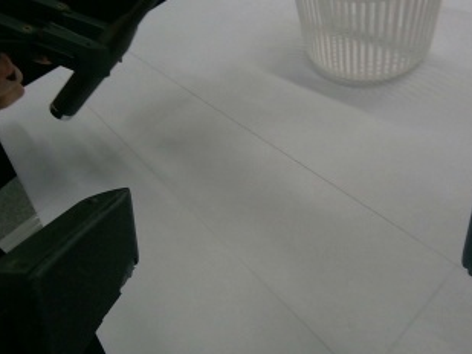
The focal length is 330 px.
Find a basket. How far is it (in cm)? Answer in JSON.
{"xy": [368, 34], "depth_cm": 27.3}
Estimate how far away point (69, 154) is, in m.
0.36
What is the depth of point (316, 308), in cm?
21.1
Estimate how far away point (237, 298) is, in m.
0.23
